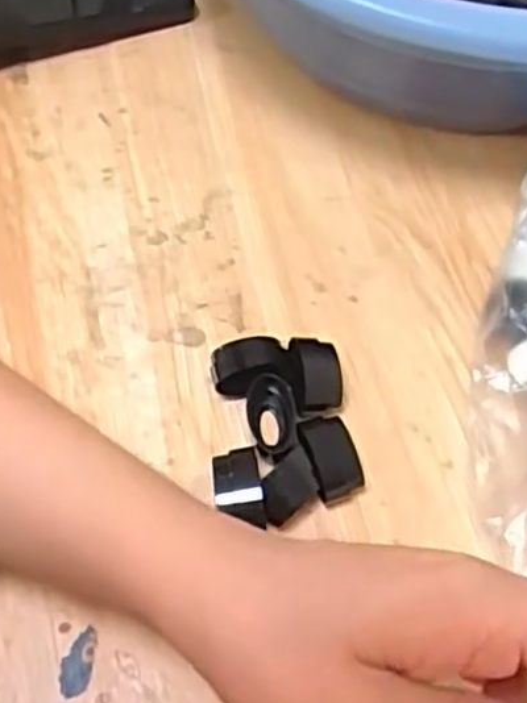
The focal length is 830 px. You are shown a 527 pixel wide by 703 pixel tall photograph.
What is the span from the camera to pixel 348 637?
0.20 m

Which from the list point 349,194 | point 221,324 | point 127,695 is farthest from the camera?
point 349,194

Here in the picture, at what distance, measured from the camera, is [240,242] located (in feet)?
1.32

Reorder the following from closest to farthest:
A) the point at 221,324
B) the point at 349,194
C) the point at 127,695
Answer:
1. the point at 127,695
2. the point at 221,324
3. the point at 349,194

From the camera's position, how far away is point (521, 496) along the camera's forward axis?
310mm

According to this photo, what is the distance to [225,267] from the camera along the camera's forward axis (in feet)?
1.29

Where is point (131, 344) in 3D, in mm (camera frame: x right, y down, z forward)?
(-58, -4, 369)

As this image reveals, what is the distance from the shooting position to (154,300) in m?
0.38

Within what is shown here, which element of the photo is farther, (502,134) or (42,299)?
(502,134)

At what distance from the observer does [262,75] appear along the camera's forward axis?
0.47 m

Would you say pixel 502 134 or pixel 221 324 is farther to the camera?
pixel 502 134

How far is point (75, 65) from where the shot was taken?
0.45 meters

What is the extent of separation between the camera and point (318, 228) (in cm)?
40.5

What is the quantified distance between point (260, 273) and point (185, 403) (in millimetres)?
77

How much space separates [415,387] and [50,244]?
0.18m

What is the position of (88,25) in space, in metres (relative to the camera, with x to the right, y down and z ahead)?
(-0.095, -0.179, 0.449)

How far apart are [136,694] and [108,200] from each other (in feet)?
0.74

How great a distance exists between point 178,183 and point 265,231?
51 mm

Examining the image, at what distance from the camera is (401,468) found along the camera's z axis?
1.130 feet

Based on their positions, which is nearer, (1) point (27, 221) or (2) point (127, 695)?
(2) point (127, 695)

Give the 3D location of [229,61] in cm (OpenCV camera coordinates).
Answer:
(-1.9, -16.7, 47.0)

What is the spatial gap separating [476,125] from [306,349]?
17.1 centimetres

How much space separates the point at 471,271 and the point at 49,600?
238 mm
